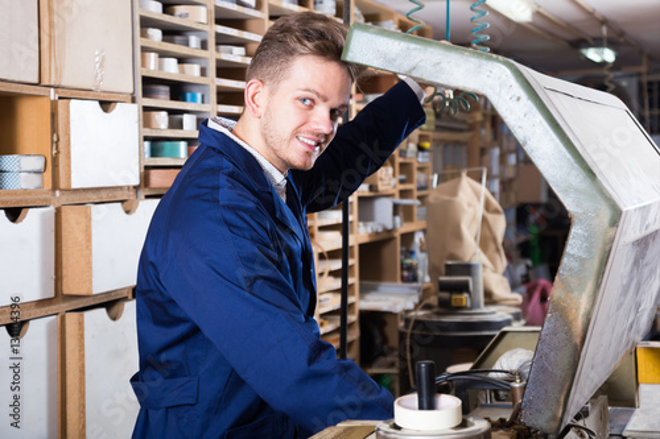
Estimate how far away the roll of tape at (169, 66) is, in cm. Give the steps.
Edge pixels: (158, 65), (178, 65)
Real size ≈ 7.4 cm
Size in the image = 178 - 158 = 20 px
Focal length ≈ 770 px
Distance = focal length * real size / size in the image = 770 * 7.4 / 20 = 284.9 cm
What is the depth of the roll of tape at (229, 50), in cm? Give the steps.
Edge pixels: (216, 48), (245, 51)
Real size ≈ 12.8 cm
Size in the image = sqrt((245 - 216)^2 + (51 - 48)^2) = 29 px
Distance = focal length * real size / size in the image = 770 * 12.8 / 29 = 339.9 cm
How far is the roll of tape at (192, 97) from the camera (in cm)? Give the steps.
Edge pixels: (182, 97), (203, 98)
Real size ≈ 8.5 cm
Size in the image = sqrt((203 - 182)^2 + (98 - 97)^2) = 21 px
Distance = focal length * real size / size in the image = 770 * 8.5 / 21 = 311.7 cm
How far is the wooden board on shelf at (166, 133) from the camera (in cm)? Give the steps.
Edge pixels: (142, 132), (198, 134)
Real size ≈ 21.4 cm
Size in the image = sqrt((198 - 142)^2 + (134 - 132)^2) = 56 px
Distance = focal length * real size / size in the image = 770 * 21.4 / 56 = 294.2 cm
